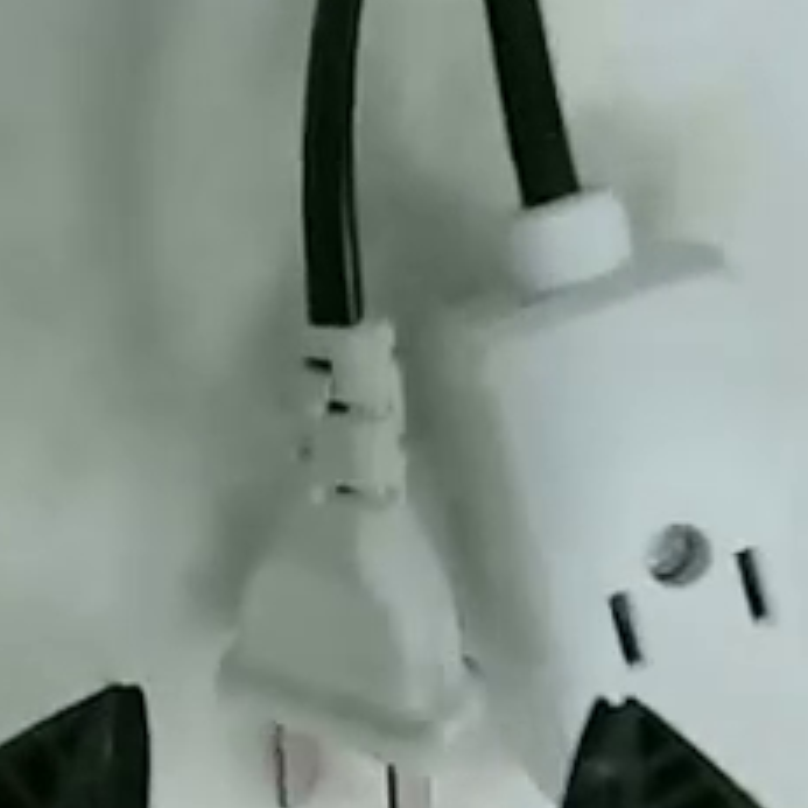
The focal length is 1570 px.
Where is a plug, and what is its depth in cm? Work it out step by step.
Location: (348, 659)
Edges: (238, 618), (446, 570)
Span in pixels = sqrt((446 - 238)**2 + (618 - 570)**2) = 213 px
True span ~ 2.2 cm
Distance from the camera = focal length * true span / span in pixels = 1570 * 2.2 / 213 = 16.2 cm
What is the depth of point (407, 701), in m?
0.15
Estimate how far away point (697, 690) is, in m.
0.16
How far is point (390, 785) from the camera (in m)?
0.17
